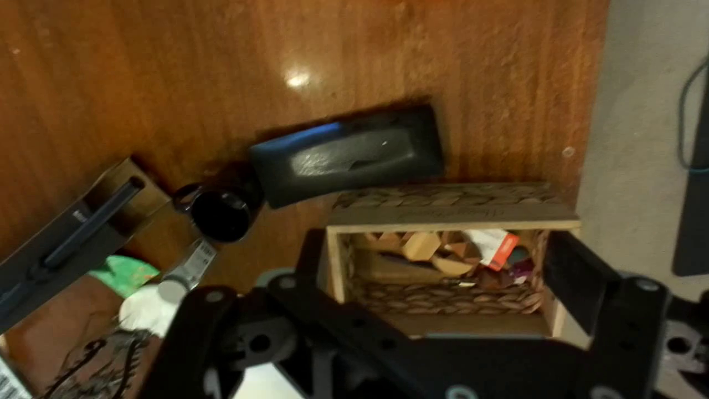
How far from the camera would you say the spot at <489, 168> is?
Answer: 57 centimeters
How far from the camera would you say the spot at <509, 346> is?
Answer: 9 centimeters
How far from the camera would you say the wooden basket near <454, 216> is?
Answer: 50 centimeters
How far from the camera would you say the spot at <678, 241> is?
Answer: 160 centimeters
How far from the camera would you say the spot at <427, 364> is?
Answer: 8 centimeters
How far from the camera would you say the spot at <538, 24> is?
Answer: 48 centimeters
